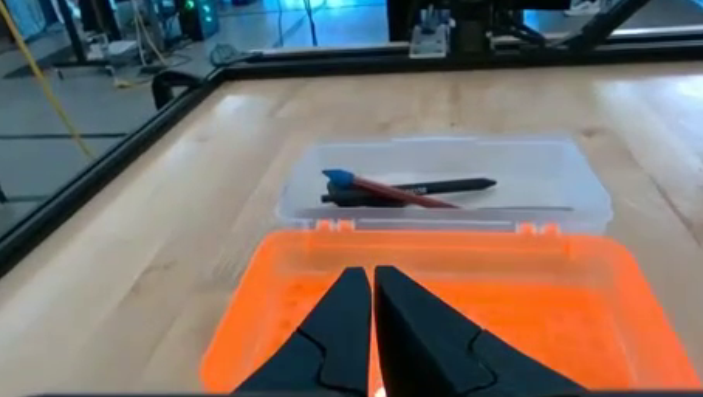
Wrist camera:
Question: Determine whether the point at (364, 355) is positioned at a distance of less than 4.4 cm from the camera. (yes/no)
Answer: no

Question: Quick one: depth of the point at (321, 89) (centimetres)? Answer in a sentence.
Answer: The z-distance from the camera to the point at (321, 89) is 68.7 cm.

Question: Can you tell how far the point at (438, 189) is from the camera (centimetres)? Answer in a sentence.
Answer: Relative to the camera, the point at (438, 189) sits at a depth of 39.6 cm.

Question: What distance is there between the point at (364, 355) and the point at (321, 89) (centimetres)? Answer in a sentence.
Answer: The distance separating the point at (364, 355) and the point at (321, 89) is roughly 64.3 cm.

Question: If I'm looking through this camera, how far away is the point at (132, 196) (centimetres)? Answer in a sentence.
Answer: The point at (132, 196) sits 45.9 cm from the camera.

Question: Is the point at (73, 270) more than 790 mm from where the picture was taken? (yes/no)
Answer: no

